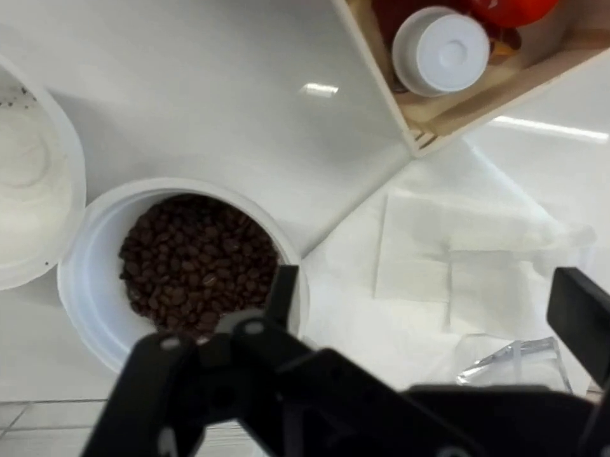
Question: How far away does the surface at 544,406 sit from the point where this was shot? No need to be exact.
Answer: roughly 88mm

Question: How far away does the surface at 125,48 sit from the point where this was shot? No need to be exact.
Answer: roughly 297mm

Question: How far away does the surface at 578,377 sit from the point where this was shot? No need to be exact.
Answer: roughly 350mm

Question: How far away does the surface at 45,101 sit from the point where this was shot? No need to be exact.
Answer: roughly 277mm

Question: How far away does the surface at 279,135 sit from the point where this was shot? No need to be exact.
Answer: roughly 307mm

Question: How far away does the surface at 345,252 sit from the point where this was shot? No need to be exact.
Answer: roughly 320mm

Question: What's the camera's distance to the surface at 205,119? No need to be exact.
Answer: roughly 308mm

